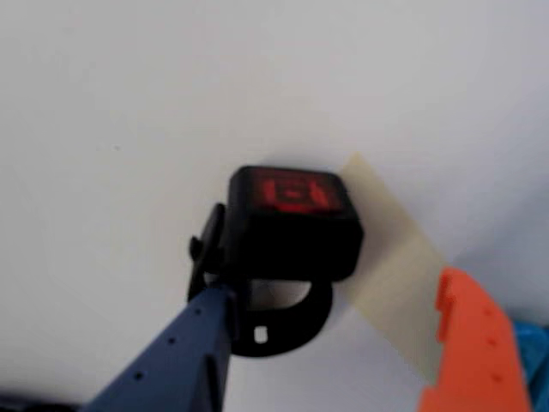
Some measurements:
Is the red panel on the black device covered or exposed? Answer: The red panel is exposed, facing up towards the camera.
How far is the bike light at (292, 231) to the white table at (112, 104) (cm)? Answer in JSON. Answer: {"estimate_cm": 5.6}
The drop-off spot for the black device is labelled PZ_3.
Which label marks the spot where the black device should go? Answer: The black device should go to the spot labelled PZ_3.
For the bike light at (292, 231) and the spot at pixel (497, 180), whose distance to the camera is larger? Answer in JSON. Answer: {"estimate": "spot at pixel (497, 180)"}
How should a gripper pick up the small black device with the red panel? Answer: Grip it gently by the sides of its black casing, without pressing on the red panel.
What is the object near the middle of the picture, just beyond the gripper's fingers? Answer: A small black device with a red panel, probably a bike light
